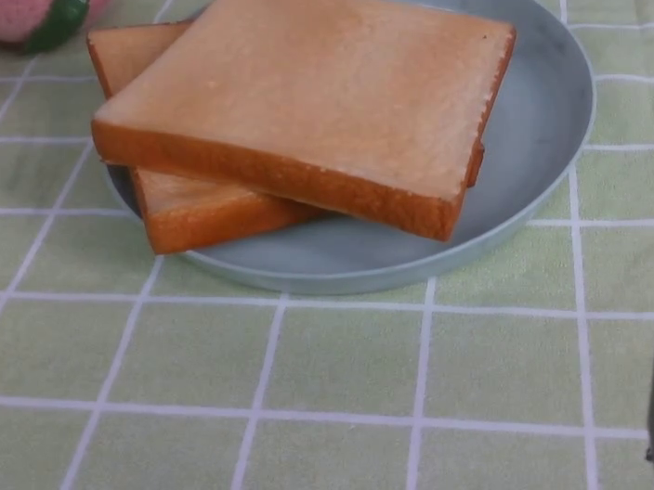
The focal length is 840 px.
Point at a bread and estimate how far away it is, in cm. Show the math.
Pixel: (314, 92)
Edges: (157, 56), (481, 133)
Size in the image = √((481 - 157)² + (133 - 56)²) = 333 px
Actual size ≈ 11.6 cm
Distance = focal length · actual size / size in the image = 840 · 11.6 / 333 = 29.3 cm
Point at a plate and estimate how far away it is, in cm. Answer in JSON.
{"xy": [537, 119], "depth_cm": 32.7}
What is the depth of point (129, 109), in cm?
27.0
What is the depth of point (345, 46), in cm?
31.0
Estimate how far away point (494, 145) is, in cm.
32.0
